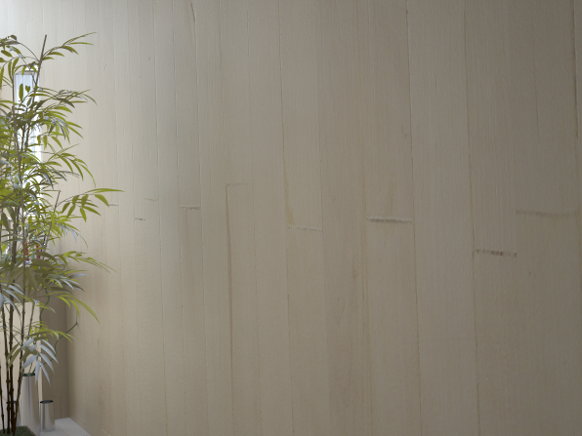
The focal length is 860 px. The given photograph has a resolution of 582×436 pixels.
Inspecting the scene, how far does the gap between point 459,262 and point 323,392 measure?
0.65m

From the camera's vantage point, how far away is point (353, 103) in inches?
82.6

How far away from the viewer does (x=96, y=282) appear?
3.87 metres

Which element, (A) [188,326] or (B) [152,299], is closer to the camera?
(A) [188,326]

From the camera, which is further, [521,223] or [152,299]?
[152,299]

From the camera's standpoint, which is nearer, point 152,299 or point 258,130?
point 258,130

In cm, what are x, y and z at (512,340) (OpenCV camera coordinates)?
(42, 23, 171)

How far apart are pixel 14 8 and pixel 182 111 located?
100 inches

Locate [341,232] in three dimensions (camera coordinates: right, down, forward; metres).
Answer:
(0.12, 0.04, 2.17)

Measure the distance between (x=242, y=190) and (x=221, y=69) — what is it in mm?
399

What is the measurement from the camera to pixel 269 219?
248 cm

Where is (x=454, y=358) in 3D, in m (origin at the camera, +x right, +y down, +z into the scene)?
(0.34, 0.29, 1.85)

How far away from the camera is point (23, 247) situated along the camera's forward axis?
301 cm

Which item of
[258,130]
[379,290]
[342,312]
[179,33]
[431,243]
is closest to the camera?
[431,243]

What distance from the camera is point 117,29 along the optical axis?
137 inches

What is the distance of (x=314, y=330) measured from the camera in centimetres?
230

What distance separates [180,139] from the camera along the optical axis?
2990 mm

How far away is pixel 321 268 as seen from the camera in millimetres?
2261

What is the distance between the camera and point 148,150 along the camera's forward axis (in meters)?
3.24

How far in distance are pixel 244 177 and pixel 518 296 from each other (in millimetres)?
1105

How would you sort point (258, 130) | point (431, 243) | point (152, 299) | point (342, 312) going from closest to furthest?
point (431, 243)
point (342, 312)
point (258, 130)
point (152, 299)

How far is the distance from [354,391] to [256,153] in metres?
0.75

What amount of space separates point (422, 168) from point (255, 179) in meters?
0.75
